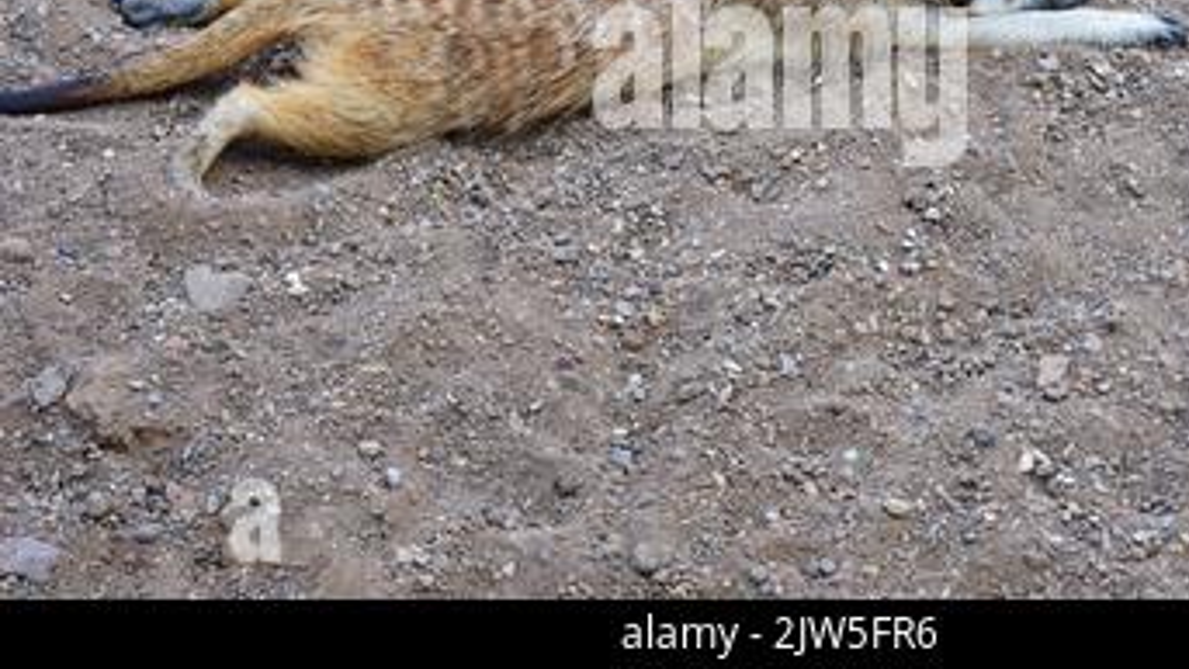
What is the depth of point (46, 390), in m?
2.213
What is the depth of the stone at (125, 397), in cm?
218.6
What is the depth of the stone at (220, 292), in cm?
235.4
